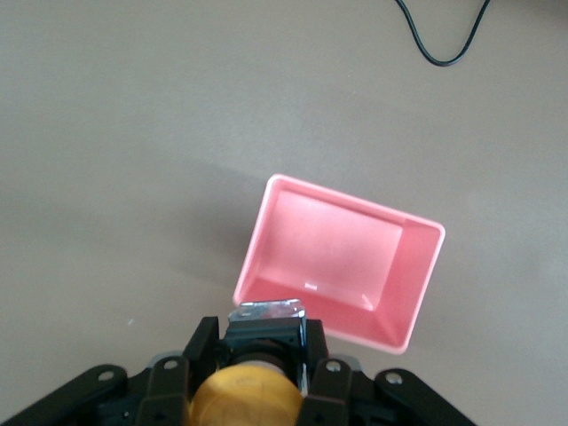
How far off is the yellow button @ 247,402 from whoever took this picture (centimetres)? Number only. 10.4
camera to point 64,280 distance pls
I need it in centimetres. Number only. 34.1
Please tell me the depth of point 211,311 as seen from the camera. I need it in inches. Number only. 13.5
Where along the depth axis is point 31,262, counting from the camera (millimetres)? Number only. 340
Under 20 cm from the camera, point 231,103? No
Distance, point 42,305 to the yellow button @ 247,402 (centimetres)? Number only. 33.7
